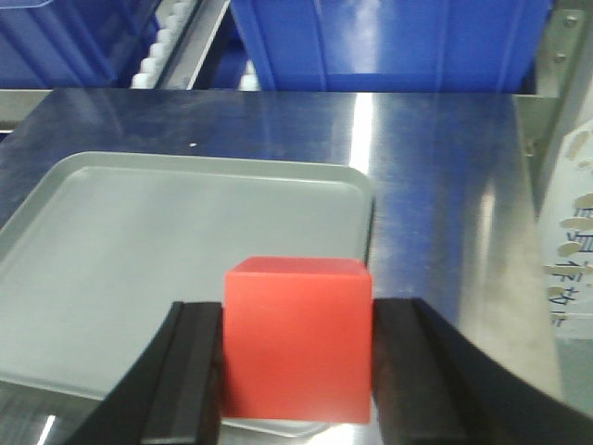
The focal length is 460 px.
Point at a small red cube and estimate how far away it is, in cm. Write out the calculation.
Pixel: (298, 335)
Endpoints: (222, 337), (371, 341)
Span in the image = √((371 − 222)² + (341 − 337)²) = 149 px
Actual span ≈ 3.3 cm
Depth = focal length × actual span / span in the image = 460 × 3.3 / 149 = 10.2 cm
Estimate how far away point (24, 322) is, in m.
0.397
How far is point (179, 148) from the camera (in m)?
0.520
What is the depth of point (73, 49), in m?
0.594
